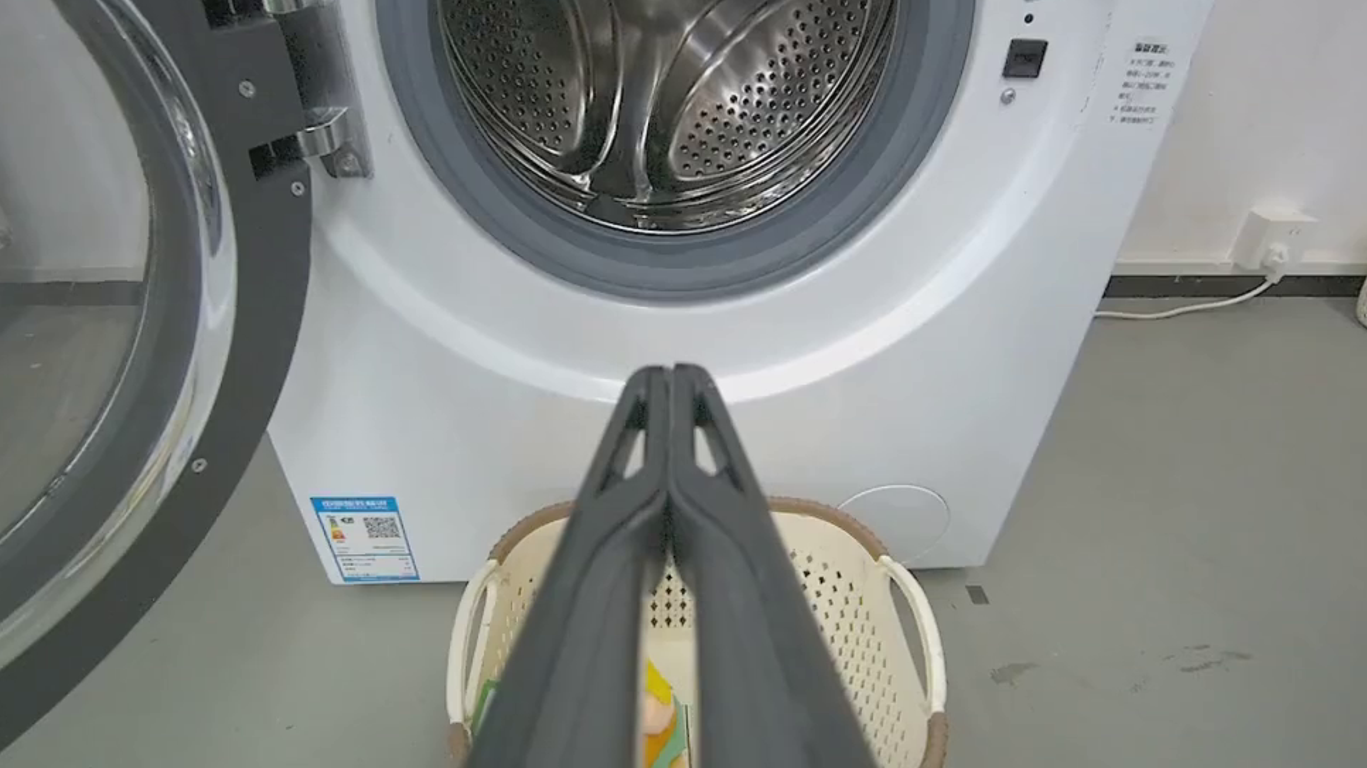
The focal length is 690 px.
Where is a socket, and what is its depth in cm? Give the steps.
Position in the image: (1275, 227)
Edge pixels: (1262, 270), (1284, 206)
Apparent size = √((1284 - 1262)² + (270 - 206)²) = 68 px
True size ≈ 10.2 cm
Distance from the camera = focal length · true size / apparent size = 690 · 10.2 / 68 = 103.5 cm
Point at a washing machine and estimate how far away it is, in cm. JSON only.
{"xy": [326, 146], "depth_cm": 38.6}
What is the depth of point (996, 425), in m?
0.543
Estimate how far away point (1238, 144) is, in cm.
98.0
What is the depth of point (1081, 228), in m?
0.445
